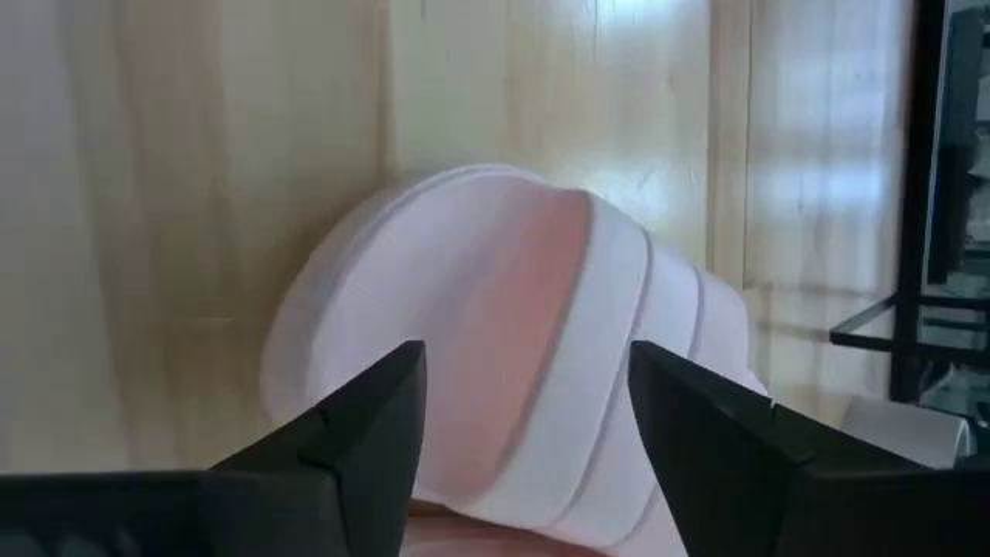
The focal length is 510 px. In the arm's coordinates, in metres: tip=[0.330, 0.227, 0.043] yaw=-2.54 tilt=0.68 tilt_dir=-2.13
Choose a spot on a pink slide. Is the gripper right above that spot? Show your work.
Pink slide: at (483, 262)
Going straight down, the gripper lands at: (442, 330)
Gap right in the picture ≈ 0.012 m
Gap up in the picture ≈ 0.019 m
Picture right, in the arm's axes = (cos(yaw), sin(yaw)) = (cos(-2.54), sin(-2.54)) = (-0.824, -0.566)
Picture up, in the arm's axes = (-sin(yaw), cos(yaw)) = (0.566, -0.824)
Move = gap right × picture right + gap up × picture up = 0.012 × (-0.824, -0.566) + 0.019 × (0.566, -0.824) = (0.001, -0.022) m
New position = tip + move = (0.330, 0.227) + (0.001, -0.022) = (0.331, 0.205) m
Distance to move = √(0.001² + (-0.022)²) = 0.022 m
Lined up (within 0.02 m)? 0.022 ≥ 0.02, so no
